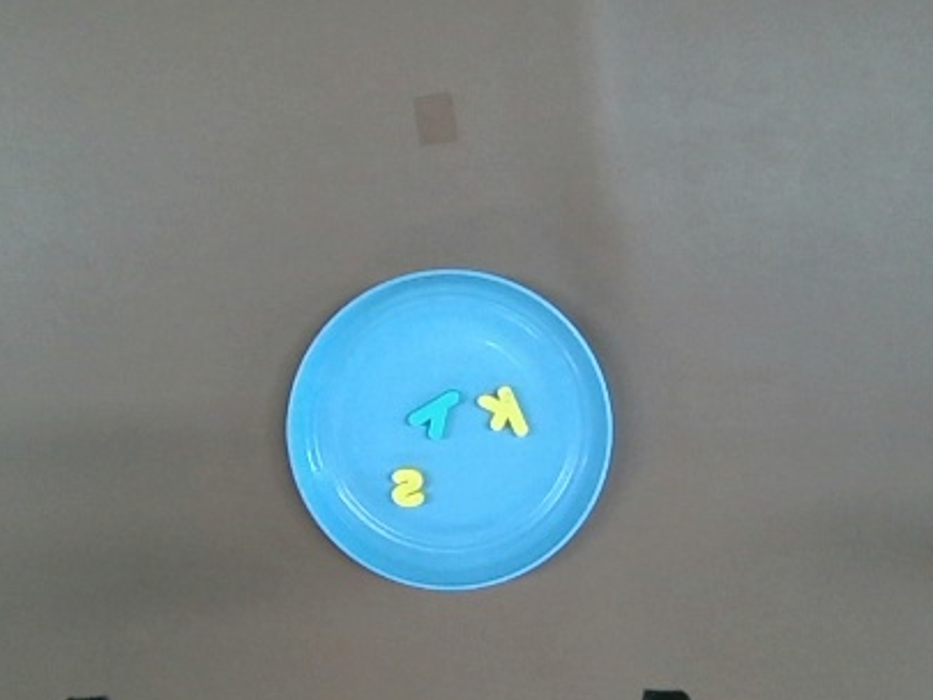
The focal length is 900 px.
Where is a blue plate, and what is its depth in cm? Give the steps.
Location: (448, 404)
Edges: (289, 429), (611, 429)
Span in the image = 611 - 289 = 322 px
Physical span: about 19.7 cm
Depth = focal length * physical span / span in the image = 900 * 19.7 / 322 = 55.1 cm
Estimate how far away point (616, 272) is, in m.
0.55
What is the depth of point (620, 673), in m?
0.58
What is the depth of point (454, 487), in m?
0.56
